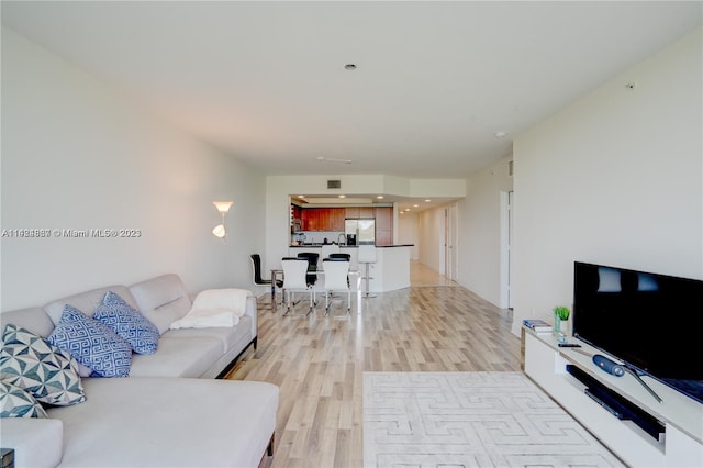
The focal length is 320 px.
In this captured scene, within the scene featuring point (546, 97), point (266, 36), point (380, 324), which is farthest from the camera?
point (380, 324)

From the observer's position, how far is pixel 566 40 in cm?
215

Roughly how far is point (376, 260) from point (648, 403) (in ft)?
17.8

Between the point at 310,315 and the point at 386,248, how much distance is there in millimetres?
2728

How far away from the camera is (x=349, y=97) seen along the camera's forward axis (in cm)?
307

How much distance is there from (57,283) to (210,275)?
92.2 inches

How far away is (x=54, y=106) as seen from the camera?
2.34 m

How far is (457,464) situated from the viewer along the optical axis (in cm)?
195

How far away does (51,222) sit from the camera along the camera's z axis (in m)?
2.33

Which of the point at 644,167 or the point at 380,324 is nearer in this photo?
the point at 644,167

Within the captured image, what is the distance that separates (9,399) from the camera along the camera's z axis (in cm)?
142

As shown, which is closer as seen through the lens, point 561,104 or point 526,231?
point 561,104

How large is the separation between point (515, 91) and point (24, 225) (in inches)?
157

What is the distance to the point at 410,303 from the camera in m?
6.33

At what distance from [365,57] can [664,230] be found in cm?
246

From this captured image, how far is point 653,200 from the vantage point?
2.35m

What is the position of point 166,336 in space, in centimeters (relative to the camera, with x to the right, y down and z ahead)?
(-162, 90, 281)

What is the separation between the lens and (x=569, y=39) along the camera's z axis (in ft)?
7.03

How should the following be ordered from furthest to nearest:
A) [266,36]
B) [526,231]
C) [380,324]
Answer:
1. [380,324]
2. [526,231]
3. [266,36]

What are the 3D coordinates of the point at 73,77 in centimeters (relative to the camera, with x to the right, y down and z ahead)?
(-217, -122, 250)

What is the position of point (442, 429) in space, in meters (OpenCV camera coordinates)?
(0.65, 1.40, 2.30)

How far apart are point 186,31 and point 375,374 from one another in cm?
319
